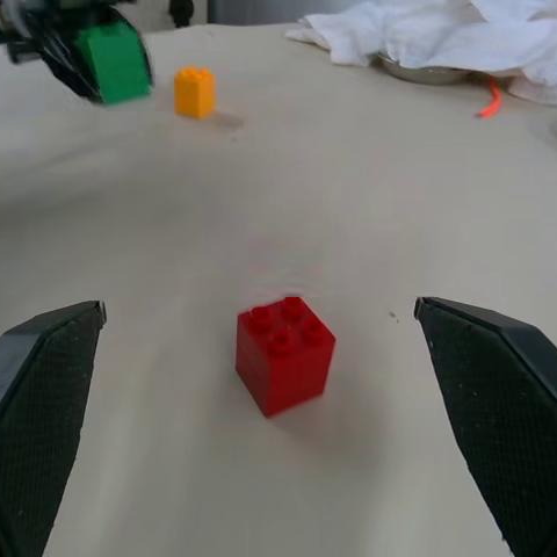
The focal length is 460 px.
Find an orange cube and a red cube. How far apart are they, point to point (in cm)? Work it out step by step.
Orange cube: at (193, 81), depth ≈ 44.1 cm
Red cube: at (286, 345), depth ≈ 17.1 cm
Gap in the image plane ≈ 22.1 cm
Depth gap = 44.1 - 17.1 = 27.0 cm
Distance = √(gap in the image plane² + depth gap²) = √(22.1² + 27.0²) = 34.9 cm
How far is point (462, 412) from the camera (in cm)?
8.4
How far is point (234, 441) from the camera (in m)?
0.182
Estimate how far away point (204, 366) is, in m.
0.210
